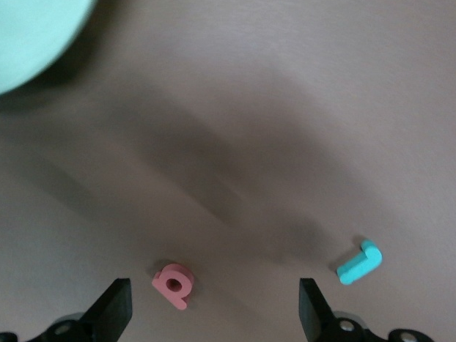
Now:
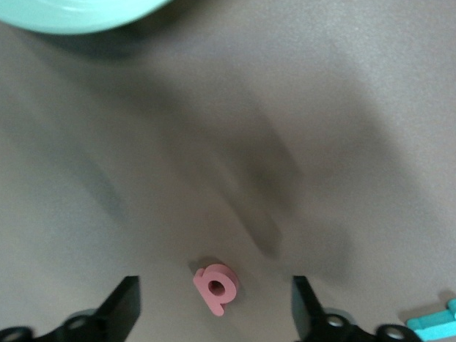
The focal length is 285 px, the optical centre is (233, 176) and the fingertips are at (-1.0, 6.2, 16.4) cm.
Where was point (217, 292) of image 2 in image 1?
[176, 288]
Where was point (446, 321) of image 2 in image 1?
[361, 260]
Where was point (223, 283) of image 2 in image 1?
[179, 279]
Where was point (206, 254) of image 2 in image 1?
[160, 257]
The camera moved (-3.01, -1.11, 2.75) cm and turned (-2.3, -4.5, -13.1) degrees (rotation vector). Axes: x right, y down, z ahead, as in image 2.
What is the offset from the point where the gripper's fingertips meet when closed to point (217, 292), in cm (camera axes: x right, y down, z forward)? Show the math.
Match in image 1: (176, 288)
Lens distortion: small
Corrected for the turn = (176, 288) rotated by (2.3, 4.5, 13.1) degrees = (178, 261)
Disparity in x = 178 - 217 = -39 px
Pixels from centre = 178 - 233 = -55 px
Depth = (focal length * move right - pixels from centre * move ahead) / disparity = (285 * (-3.01) - (-55) * 2.75) / (-39) = (-857.85 - (-151.25)) / (-39) = -706.6 / (-39) = 18.1 cm
Right of the camera = (x - centre x) * depth / focal length = (217 - 233) * 18.1 / 285 = -1.0 cm
Down from the camera = (y - centre y) * depth / focal length = (292 - 176) * 18.1 / 285 = 7.4 cm
Offset = (right, down, depth) - fingertips = (-1.0, 7.4, 18.1) - (-1.0, 6.2, 16.4) = (0.0, 1.2, 1.7) cm
If I closed now, would that point be between the fingertips? no
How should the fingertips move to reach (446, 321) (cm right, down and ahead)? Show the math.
Match in image 1: (361, 260)
Lens distortion: small
Corrected for the turn = (361, 260) rotated by (2.3, 4.5, 13.1) degrees = (365, 280)
Disparity in x = 365 - 446 = -81 px
Pixels from centre = 365 - 233 = 132 px
Depth = (focal length * move right - pixels from centre * move ahead) / disparity = (285 * (-3.01) - 132 * 2.75) / (-81) = (-857.85 - 363) / (-81) = -1220.85 / (-81) = 15.1 cm
Right of the camera = (x - centre x) * depth / focal length = (446 - 233) * 15.1 / 285 = 11.3 cm
Down from the camera = (y - centre y) * depth / focal length = (321 - 176) * 15.1 / 285 = 7.7 cm
Offset = (right, down, depth) - fingertips = (11.3, 7.7, 15.1) - (-1.0, 6.2, 16.4) = (12.3, 1.5, -1.3) cm
If I closed now, would that point be between the fingertips? no
